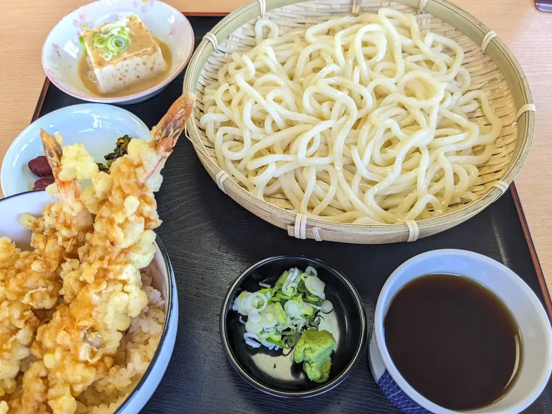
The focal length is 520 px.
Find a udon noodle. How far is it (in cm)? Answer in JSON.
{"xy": [351, 119], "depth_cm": 36.0}
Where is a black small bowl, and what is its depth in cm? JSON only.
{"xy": [281, 360], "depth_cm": 28.7}
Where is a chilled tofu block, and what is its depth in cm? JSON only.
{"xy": [125, 60], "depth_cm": 37.9}
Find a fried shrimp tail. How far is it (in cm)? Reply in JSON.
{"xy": [172, 124], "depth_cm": 24.3}
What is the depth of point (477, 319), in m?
0.27
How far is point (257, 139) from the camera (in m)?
0.37
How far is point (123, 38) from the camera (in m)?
0.39
